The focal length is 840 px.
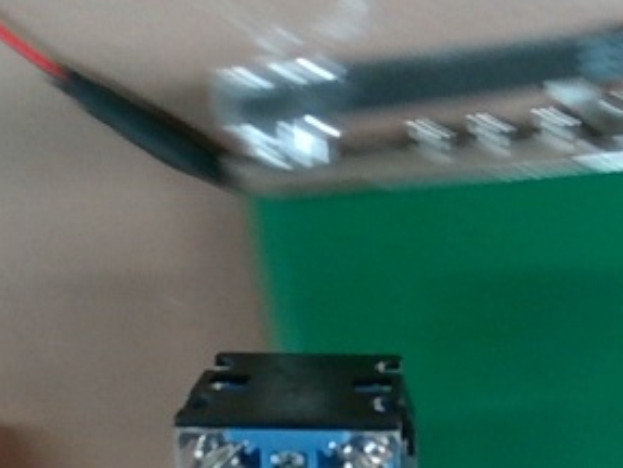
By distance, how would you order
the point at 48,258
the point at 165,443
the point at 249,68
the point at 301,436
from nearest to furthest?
the point at 301,436 → the point at 249,68 → the point at 48,258 → the point at 165,443

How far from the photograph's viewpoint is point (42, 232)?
273 mm

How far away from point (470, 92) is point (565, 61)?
1.00 inches

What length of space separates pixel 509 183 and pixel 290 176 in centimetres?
5.0

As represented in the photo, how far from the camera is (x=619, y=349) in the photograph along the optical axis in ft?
0.65

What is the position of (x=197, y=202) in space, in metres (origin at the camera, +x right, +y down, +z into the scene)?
(-0.035, -0.009, 0.267)

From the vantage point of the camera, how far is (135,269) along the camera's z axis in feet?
0.90

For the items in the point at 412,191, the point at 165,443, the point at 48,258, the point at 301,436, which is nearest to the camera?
the point at 301,436

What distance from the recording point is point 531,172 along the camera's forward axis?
0.19m

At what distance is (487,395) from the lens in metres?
0.21

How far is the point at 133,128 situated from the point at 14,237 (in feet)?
0.18

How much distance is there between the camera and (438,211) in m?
0.19

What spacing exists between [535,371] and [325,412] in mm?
91

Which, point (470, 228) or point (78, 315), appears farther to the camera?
point (78, 315)

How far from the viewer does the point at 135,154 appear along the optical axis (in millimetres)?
263

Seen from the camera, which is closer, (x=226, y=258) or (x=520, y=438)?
(x=520, y=438)

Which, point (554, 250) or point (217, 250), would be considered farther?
point (217, 250)

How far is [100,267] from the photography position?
27.6cm

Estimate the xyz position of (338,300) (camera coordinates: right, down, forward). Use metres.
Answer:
(0.007, 0.016, 0.203)

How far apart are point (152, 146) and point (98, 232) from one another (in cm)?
3.6

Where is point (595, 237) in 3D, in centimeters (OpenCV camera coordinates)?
(6.6, 0.1, 19.0)

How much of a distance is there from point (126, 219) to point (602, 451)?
15.8cm

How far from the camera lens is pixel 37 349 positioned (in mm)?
287
